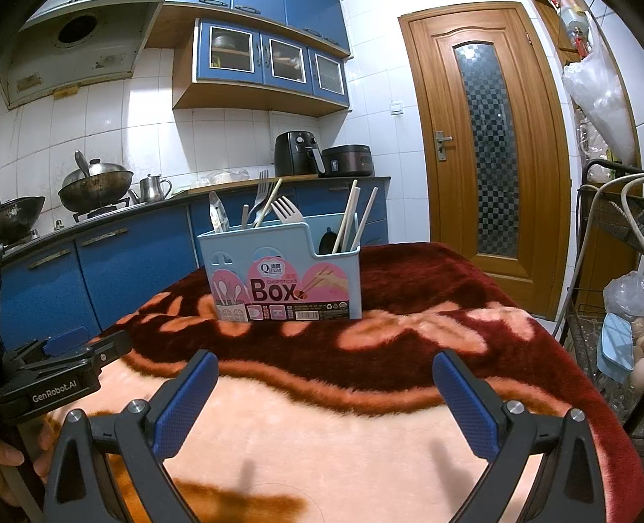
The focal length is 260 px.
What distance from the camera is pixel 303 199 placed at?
109.9 centimetres

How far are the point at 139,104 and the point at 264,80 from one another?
0.649 metres

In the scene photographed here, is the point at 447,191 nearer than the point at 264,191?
No

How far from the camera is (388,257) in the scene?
18.99 inches

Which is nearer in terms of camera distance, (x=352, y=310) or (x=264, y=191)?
(x=352, y=310)

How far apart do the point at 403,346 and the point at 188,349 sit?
21.5 centimetres

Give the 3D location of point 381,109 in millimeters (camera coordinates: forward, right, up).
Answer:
(1455, 377, 993)

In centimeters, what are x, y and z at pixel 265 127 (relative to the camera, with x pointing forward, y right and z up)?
(146.4, -35.1, 84.8)

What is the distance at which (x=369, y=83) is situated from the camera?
56.54 inches

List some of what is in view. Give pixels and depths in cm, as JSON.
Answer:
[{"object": "light blue utensil box", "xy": [280, 274], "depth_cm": 28.0}, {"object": "air fryer", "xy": [296, 151], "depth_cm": 128.0}, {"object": "wooden door", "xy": [485, 151], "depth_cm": 113.6}]

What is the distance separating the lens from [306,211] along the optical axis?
112.1 cm

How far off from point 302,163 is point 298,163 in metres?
0.024

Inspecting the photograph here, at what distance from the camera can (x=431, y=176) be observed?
139.4 centimetres

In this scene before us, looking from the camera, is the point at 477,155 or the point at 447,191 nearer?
the point at 477,155

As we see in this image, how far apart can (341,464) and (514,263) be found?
59.90 inches

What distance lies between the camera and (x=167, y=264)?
0.702 m

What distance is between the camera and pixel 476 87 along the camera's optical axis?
102.9 centimetres

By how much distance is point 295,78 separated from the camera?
1.201 m
